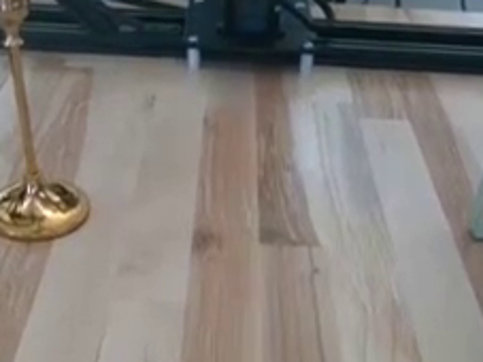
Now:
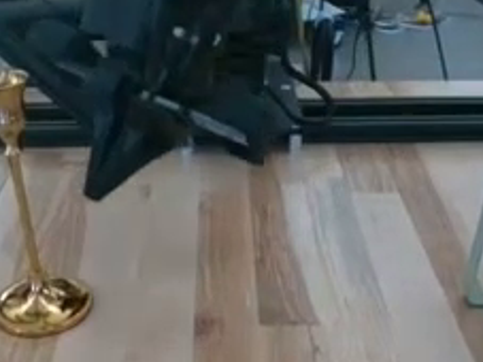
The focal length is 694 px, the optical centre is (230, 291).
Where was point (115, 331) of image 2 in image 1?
[112, 239]
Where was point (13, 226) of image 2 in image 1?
[11, 128]
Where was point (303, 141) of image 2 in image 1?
[314, 62]
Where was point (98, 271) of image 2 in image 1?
[97, 179]
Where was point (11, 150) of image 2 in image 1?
[12, 40]
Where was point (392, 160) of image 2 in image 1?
[404, 88]
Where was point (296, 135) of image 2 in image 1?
[308, 55]
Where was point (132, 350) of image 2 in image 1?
[128, 260]
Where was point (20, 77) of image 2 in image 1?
out of view
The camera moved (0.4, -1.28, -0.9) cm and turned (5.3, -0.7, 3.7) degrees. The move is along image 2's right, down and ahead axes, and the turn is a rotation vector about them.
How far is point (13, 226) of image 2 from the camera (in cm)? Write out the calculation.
Same point in image 1: (11, 128)
Lens distortion: small
Without the rotation = (11, 128) rotated by (-5.3, 0.7, -3.7) degrees = (16, 209)
Shift in y = 209 - 226 = -17 px
Pixels from centre = 209 - 291 = -82 px
Depth = (focal length * move down - pixels from centre * move ahead) / shift = (694 * (-1.28) - (-82) * (-0.9)) / (-17) = (-888.32 - 73.8) / (-17) = -962.12 / (-17) = 56.6 cm
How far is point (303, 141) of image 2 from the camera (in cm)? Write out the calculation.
Same point in image 1: (314, 62)
Lens distortion: small
Without the rotation = (314, 62) rotated by (-5.3, 0.7, -3.7) degrees = (308, 126)
Shift in y = 126 - 141 = -15 px
Pixels from centre = 126 - 291 = -165 px
Depth = (focal length * move down - pixels from centre * move ahead) / shift = (694 * (-1.28) - (-165) * (-0.9)) / (-15) = (-888.32 - 148.5) / (-15) = -1036.82 / (-15) = 69.1 cm
